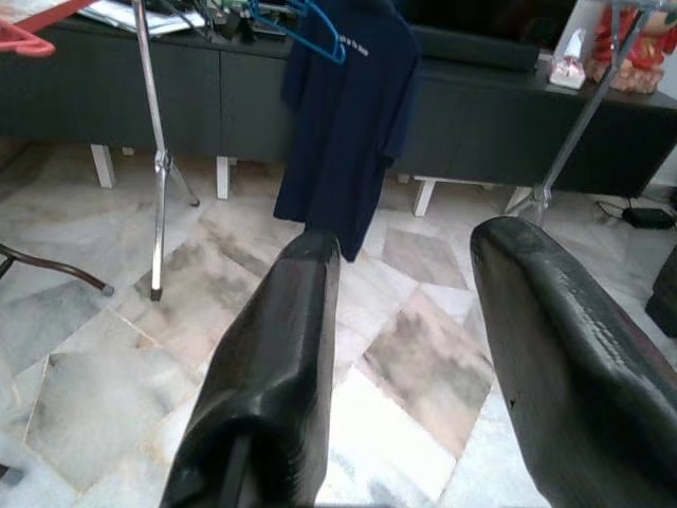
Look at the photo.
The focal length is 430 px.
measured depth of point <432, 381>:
42.2 inches.
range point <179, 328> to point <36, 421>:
13.1 inches.
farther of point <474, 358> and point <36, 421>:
Point <474, 358>.
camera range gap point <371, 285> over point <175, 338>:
10.3 inches.
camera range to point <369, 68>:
36.6 inches.
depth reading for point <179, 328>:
42.2 inches.
